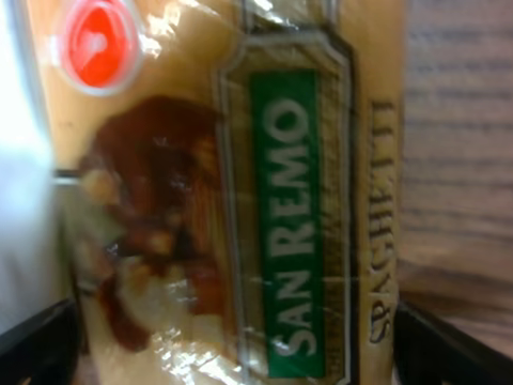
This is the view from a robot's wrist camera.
The packet @ (x=221, y=99) — how much sideways and how much up or down to line up? A rough figure will do. left 2 millimeters / up 60 millimeters
